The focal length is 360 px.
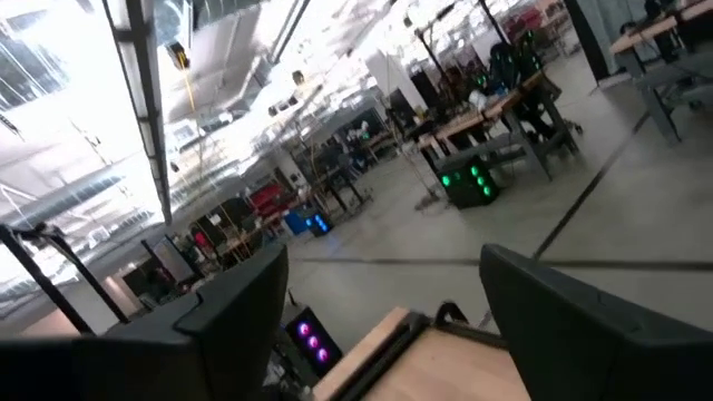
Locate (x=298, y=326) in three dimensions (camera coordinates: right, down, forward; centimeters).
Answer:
(-39.9, 89.6, 251.7)

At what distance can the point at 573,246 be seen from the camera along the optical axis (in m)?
2.183

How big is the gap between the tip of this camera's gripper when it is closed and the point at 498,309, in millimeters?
32

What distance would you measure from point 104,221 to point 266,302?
5272mm

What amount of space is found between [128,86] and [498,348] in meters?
2.551

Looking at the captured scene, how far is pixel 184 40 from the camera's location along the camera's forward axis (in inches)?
108.85

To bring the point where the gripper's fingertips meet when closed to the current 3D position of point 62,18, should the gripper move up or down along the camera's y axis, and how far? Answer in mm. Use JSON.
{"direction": "up", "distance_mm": 1017}

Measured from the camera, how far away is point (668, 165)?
7.620 ft

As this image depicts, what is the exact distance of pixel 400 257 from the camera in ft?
11.726

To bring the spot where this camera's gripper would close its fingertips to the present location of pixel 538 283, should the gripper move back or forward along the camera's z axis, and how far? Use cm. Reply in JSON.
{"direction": "back", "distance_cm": 3.1}

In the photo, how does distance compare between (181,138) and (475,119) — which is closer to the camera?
(475,119)

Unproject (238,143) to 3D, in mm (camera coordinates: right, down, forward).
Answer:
(-1594, -753, 4960)

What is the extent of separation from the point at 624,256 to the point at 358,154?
4.018 metres

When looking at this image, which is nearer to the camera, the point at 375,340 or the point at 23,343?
the point at 23,343

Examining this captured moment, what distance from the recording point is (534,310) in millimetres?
80

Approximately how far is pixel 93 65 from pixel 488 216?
10.436 ft

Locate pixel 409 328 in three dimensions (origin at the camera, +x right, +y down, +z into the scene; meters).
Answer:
(0.131, 0.315, 0.877)

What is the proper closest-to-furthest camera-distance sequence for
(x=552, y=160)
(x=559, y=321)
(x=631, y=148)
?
(x=559, y=321) < (x=631, y=148) < (x=552, y=160)

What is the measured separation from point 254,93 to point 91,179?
2196 mm

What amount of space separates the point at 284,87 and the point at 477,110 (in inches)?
108.78

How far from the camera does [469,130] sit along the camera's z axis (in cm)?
359.5

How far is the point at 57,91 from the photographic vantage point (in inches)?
90.07

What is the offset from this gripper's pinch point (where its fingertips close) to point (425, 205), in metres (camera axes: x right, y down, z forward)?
(0.863, 0.074, 4.447)

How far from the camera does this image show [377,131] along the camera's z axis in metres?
5.415

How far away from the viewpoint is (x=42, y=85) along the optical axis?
2.176 meters

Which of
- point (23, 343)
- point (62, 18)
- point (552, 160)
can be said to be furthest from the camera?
point (552, 160)

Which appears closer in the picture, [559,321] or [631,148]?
[559,321]
